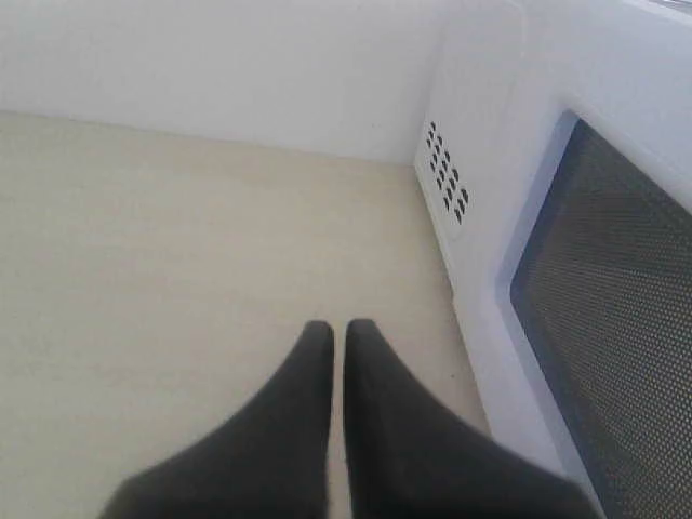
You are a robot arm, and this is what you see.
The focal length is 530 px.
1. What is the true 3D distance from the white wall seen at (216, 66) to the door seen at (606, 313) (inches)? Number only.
20.2
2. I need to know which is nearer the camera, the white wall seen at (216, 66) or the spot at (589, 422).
spot at (589, 422)
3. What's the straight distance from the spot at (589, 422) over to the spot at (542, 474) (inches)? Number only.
8.5
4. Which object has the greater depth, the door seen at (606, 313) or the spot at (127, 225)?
spot at (127, 225)
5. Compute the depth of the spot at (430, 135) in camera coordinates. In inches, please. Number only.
23.6
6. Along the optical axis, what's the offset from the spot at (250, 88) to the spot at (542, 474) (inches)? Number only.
-22.5
